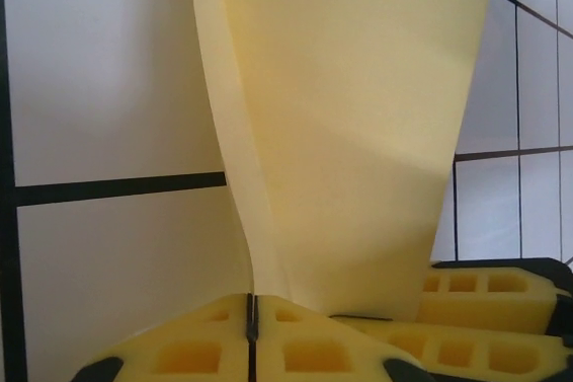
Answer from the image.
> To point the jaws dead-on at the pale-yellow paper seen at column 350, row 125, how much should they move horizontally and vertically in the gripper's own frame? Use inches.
Move 1.1 inches right and 1.3 inches up.
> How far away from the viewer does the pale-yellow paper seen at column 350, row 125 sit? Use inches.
Its depth is about 4.5 inches.
